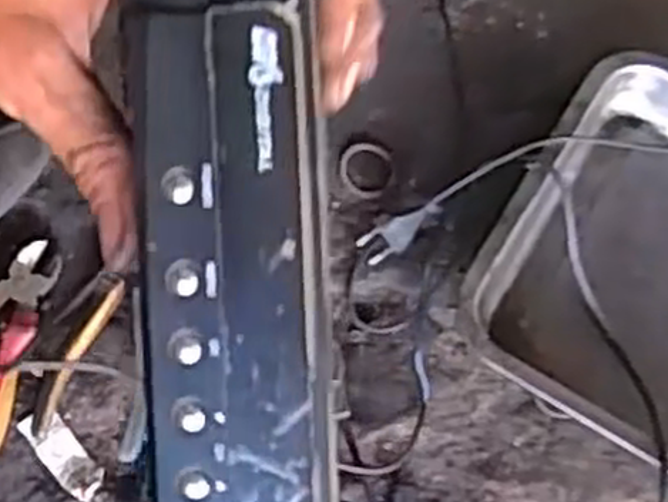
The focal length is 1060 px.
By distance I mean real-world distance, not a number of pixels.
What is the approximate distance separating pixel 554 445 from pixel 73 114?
1.539 feet

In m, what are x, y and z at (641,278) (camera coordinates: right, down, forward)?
(0.207, 0.020, 0.741)

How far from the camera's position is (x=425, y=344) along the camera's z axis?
70.6cm

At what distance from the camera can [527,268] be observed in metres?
0.722

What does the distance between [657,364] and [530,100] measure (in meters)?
0.205

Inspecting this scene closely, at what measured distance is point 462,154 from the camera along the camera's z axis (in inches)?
29.89

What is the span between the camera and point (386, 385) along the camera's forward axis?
0.689 metres

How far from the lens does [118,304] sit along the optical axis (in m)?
0.672

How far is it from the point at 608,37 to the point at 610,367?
0.253 metres

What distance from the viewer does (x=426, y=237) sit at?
73.0cm

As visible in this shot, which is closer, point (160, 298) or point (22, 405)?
point (160, 298)

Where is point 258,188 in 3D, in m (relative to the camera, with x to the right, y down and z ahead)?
(-0.021, -0.016, 0.288)

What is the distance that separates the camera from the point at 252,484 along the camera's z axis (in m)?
0.285

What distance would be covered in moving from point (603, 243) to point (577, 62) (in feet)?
0.463

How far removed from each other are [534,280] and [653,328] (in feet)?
0.280

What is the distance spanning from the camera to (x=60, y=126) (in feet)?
0.986

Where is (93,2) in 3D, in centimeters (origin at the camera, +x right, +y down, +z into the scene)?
(-6.9, -7.1, 30.6)

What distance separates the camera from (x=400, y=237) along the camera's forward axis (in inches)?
27.86

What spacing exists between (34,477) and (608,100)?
1.526ft
